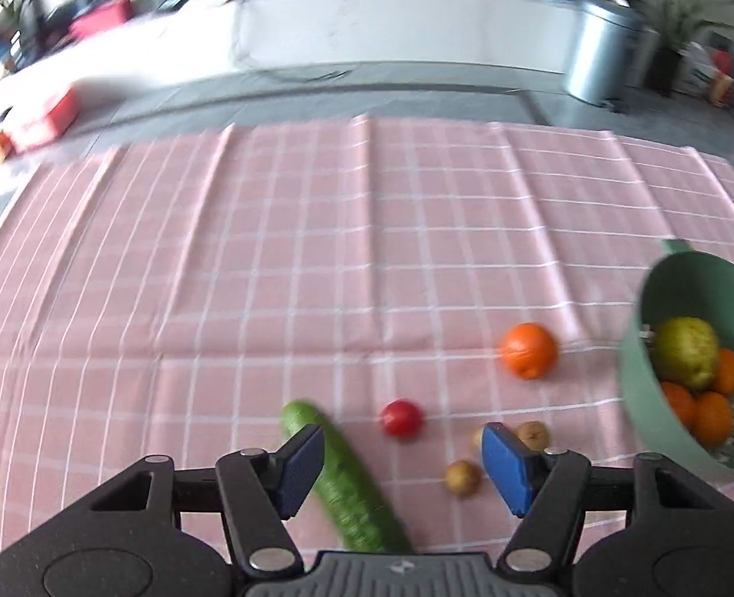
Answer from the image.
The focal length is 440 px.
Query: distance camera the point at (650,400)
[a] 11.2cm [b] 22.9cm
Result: [b] 22.9cm
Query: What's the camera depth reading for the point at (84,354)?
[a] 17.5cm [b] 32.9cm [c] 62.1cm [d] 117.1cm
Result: [b] 32.9cm
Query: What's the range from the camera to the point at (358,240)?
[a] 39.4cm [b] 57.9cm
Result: [a] 39.4cm
